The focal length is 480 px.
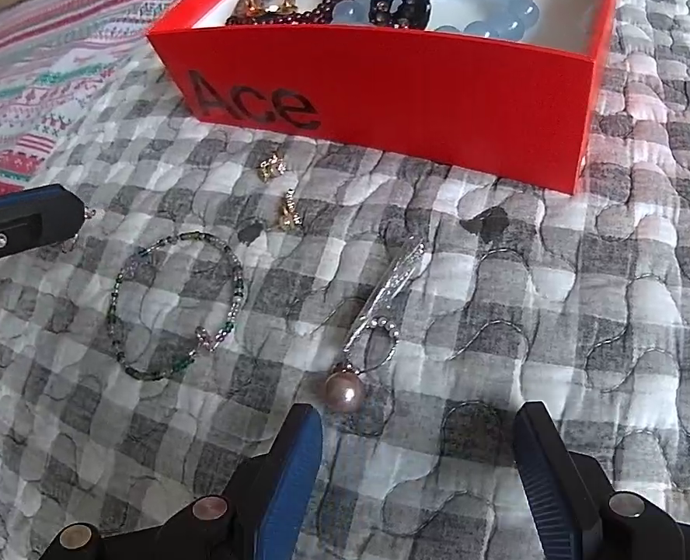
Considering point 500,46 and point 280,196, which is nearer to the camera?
point 500,46

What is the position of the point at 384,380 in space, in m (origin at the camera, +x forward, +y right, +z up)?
(0.136, 0.011, -0.029)

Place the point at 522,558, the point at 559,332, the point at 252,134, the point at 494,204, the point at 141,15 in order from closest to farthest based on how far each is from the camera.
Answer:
the point at 522,558
the point at 559,332
the point at 494,204
the point at 252,134
the point at 141,15

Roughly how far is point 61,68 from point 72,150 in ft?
0.96

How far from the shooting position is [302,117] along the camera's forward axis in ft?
0.61

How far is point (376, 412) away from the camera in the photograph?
13.2 cm

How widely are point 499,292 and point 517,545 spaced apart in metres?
0.07

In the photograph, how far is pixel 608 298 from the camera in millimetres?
129

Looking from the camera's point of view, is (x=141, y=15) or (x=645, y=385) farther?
(x=141, y=15)

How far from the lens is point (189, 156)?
0.701ft

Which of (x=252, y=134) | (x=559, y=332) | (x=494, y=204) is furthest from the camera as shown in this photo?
(x=252, y=134)

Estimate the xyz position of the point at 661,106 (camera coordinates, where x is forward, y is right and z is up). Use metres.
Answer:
(0.160, 0.131, 0.076)

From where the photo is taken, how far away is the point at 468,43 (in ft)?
0.39

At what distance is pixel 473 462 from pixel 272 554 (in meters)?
0.06

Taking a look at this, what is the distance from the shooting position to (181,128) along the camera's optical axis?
22.7cm

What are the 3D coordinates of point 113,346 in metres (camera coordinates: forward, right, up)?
(0.169, -0.091, -0.024)

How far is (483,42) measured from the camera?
11.4 cm

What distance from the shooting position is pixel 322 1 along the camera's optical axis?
7.15 inches

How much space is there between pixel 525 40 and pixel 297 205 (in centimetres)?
10.2

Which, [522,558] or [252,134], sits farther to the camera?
[252,134]

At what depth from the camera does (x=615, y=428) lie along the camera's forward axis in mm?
111

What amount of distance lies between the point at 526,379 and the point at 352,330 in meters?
0.05

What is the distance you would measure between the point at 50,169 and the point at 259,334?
0.21m
